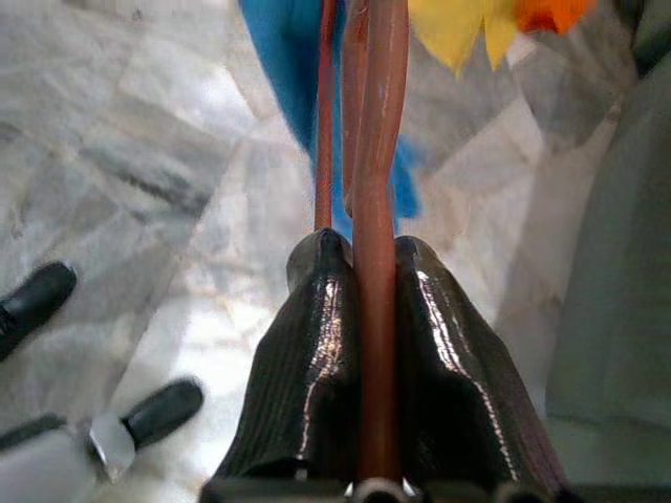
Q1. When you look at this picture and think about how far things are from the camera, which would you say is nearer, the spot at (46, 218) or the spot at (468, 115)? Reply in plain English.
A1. The spot at (46, 218) is nearer.

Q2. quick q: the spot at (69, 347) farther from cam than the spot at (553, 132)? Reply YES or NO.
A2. NO

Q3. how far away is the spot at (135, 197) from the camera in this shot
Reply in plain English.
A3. Approximately 74.4 centimetres.

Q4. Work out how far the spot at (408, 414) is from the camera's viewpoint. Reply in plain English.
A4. The depth is 6.3 centimetres.

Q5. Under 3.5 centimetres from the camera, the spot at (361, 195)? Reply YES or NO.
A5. NO

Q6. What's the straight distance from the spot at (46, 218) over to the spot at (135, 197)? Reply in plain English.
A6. My estimate is 14.5 centimetres.

